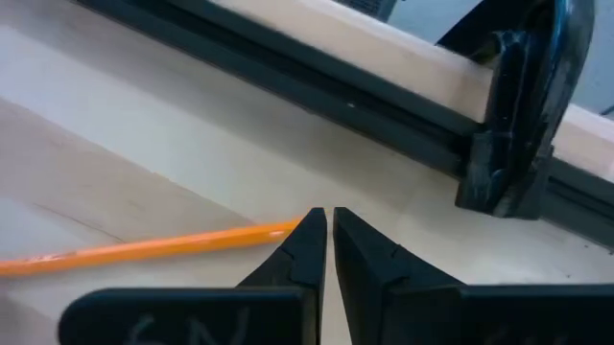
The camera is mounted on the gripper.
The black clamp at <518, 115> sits 9.8 centimeters from the camera.
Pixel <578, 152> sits 10.7 centimeters from the camera.
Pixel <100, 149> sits 14.3 centimeters from the camera.
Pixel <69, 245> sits 14.8 centimeters from the camera.
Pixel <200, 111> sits 13.7 centimeters from the camera.
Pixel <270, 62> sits 11.6 centimeters from the camera.
